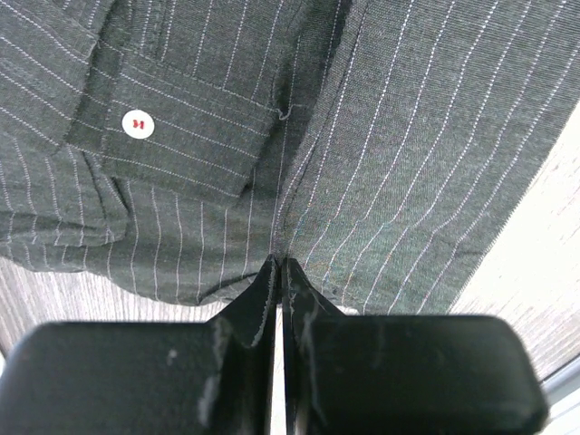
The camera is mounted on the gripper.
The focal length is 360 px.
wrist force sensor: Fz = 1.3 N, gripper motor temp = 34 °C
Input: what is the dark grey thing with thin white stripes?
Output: A piece of clothing
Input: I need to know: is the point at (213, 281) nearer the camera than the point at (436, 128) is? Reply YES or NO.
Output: NO
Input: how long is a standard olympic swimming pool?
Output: 50 metres
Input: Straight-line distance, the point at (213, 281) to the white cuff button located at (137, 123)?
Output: Roughly 3.7 inches in a straight line.
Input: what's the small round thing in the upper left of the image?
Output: A white button
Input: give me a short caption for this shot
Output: Gripper over a pinstriped garment
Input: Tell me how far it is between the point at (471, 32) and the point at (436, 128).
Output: Straight line: 1.4 inches.
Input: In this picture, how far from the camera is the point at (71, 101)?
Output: The point at (71, 101) sits about 5.7 inches away.
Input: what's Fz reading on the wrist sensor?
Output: The wrist force sensor reads an Fz of 1.3 N.
